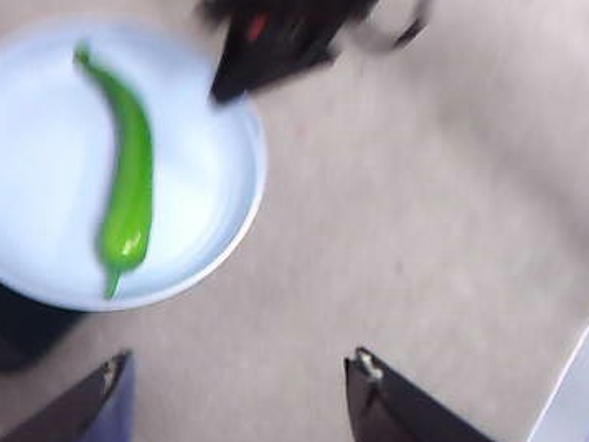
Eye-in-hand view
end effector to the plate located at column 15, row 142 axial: 36.6 centimeters.
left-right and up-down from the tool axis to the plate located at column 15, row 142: Left: 15.0 centimeters, then down: 5.1 centimeters.
